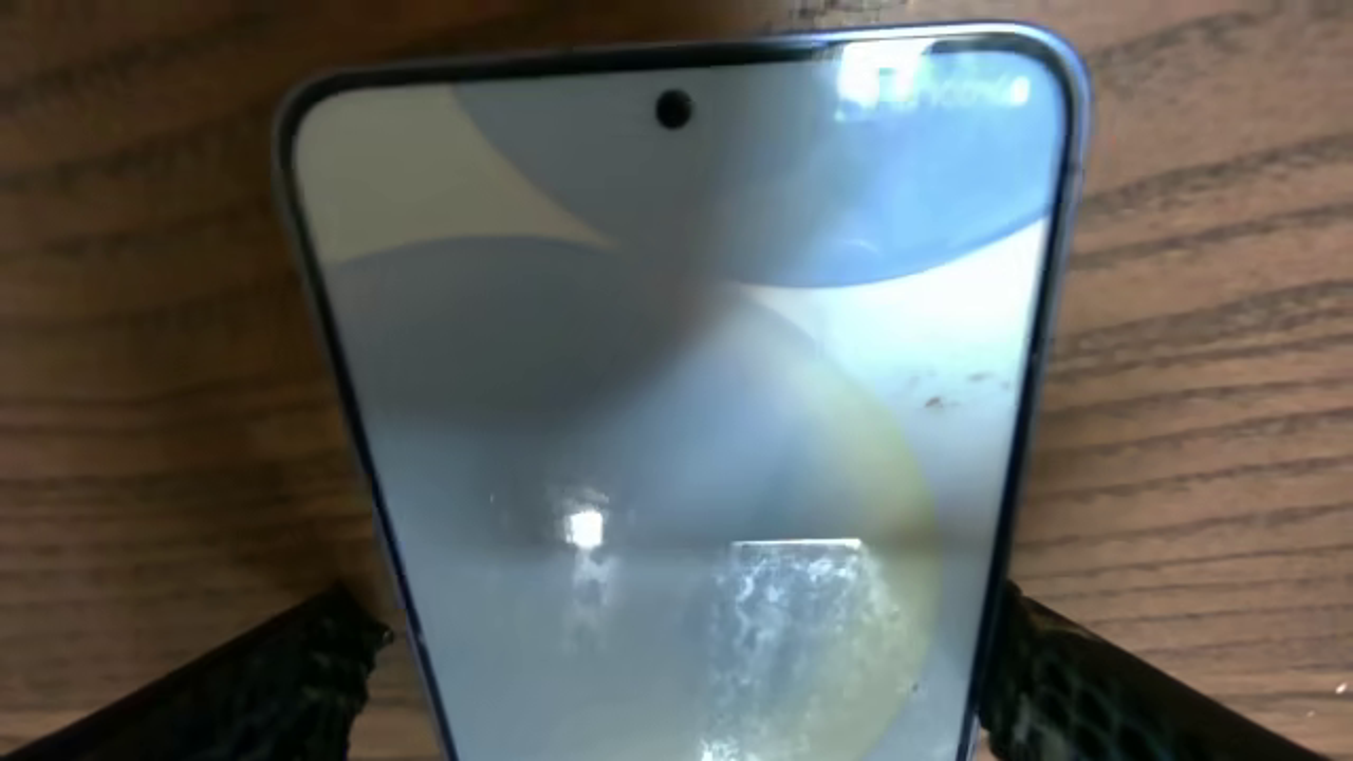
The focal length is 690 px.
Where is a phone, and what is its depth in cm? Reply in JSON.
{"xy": [683, 261], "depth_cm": 7.1}
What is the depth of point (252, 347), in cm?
7.9
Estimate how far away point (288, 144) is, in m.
0.070
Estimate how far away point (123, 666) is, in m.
0.100
